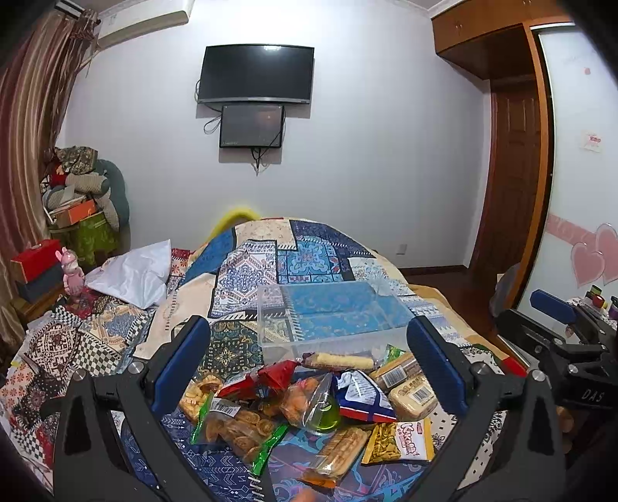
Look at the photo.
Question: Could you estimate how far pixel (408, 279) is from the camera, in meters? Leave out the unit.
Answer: 1.91

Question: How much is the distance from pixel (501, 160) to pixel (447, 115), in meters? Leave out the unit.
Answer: 0.64

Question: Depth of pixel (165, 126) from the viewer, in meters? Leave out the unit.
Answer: 1.22

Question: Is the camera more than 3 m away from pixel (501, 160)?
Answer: no

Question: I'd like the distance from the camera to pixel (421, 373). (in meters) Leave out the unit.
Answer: 0.28

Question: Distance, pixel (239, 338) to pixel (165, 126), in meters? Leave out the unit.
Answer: 1.54

